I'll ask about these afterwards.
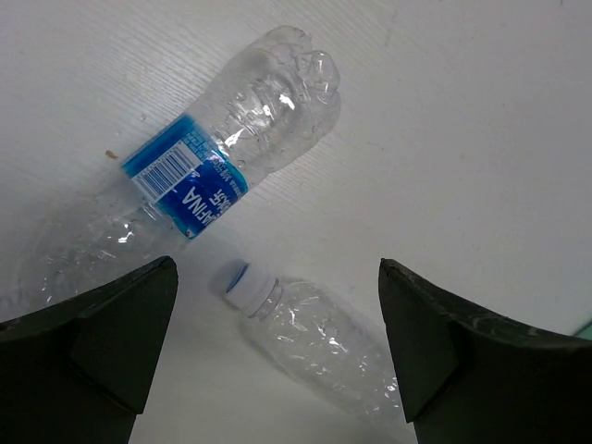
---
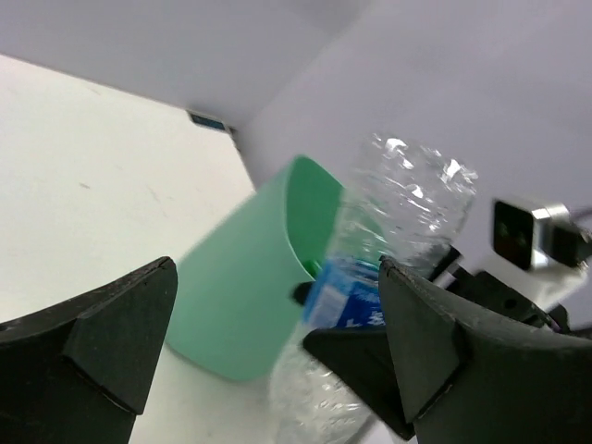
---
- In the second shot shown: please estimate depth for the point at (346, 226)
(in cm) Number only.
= 20.4
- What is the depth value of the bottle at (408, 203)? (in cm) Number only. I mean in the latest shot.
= 20.2
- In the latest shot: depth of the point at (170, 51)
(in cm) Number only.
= 63.4
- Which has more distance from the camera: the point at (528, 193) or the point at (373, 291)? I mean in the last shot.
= point at (528, 193)
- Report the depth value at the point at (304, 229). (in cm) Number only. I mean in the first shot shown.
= 27.3
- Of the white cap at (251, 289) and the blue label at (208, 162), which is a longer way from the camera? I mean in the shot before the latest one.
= white cap
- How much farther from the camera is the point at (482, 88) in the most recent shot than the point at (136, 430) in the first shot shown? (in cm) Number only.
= 37.8
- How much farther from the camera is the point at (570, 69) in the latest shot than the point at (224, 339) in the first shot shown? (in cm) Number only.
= 29.4
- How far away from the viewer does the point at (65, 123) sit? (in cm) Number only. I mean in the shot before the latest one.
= 20.8
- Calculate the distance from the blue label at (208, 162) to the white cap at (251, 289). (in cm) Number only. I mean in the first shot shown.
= 11.6
